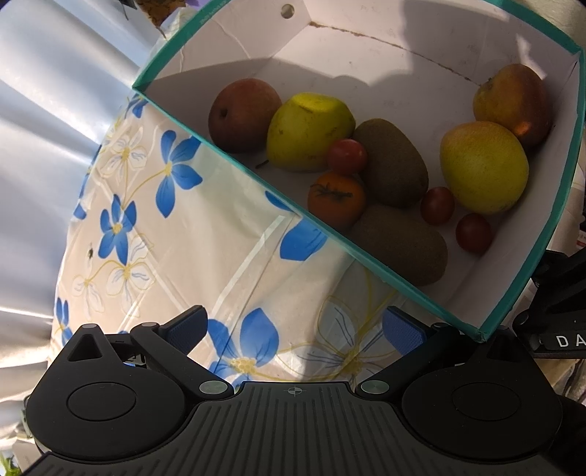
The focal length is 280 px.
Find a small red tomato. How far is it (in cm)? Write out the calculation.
Position in the image: (347, 154)
Edge pixels: (346, 138), (346, 175)
Size in pixels = 175 - 138 = 37 px
Physical size ≈ 2.4 cm
Distance from the camera = focal length * physical size / size in pixels = 280 * 2.4 / 37 = 18.2 cm
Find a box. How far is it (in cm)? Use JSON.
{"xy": [410, 63], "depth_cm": 21.2}
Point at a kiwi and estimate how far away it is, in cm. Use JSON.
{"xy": [395, 172], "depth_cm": 16.8}
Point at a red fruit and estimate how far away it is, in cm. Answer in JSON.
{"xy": [473, 230], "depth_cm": 15.6}
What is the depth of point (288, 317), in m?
0.213
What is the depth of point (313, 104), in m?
0.171
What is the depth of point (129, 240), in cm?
29.9
